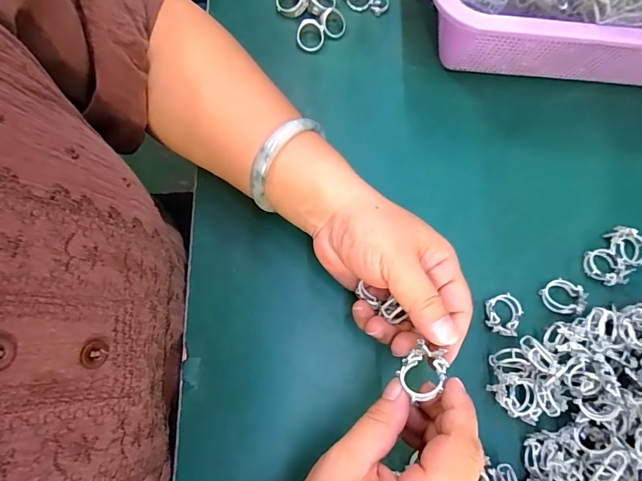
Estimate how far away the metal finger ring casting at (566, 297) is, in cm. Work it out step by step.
Endpoints: (539, 295), (587, 295)
Actual size ≈ 3.7 cm
Size in pixels = 587 - 539 = 48 px
Focal length ≈ 400 px
Distance = focal length * actual size / size in pixels = 400 * 3.7 / 48 = 30.8 cm
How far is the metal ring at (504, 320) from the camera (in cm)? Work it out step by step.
Endpoints: (503, 293), (504, 336)
Actual size ≈ 3.2 cm
Size in pixels = sqrt((504 - 503)^2 + (336 - 293)^2) = 43 px
Distance = focal length * actual size / size in pixels = 400 * 3.2 / 43 = 29.8 cm
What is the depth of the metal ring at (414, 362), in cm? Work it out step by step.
Endpoints: (439, 348), (414, 403)
Actual size ≈ 3.4 cm
Size in pixels = sqrt((439 - 414)^2 + (403 - 348)^2) = 60 px
Distance = focal length * actual size / size in pixels = 400 * 3.4 / 60 = 22.7 cm
